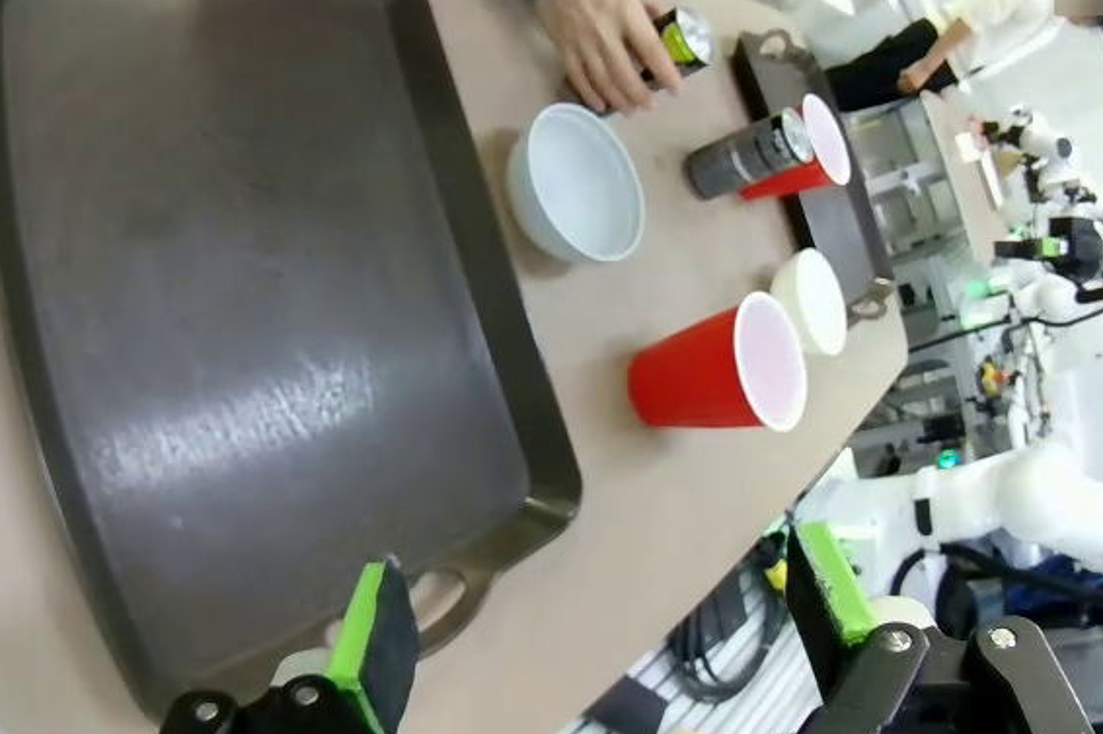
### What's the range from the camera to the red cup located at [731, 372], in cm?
About 45.9 cm from the camera.

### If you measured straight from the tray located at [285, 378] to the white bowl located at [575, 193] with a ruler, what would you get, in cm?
25.7 cm

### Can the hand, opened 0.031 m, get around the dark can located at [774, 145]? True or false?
false

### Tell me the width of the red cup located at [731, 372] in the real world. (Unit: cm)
About 8.1 cm, judging by the image.

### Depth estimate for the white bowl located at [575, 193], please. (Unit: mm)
It's roughly 511 mm from the lens.

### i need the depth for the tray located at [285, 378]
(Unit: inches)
It's roughly 13.4 in from the lens.

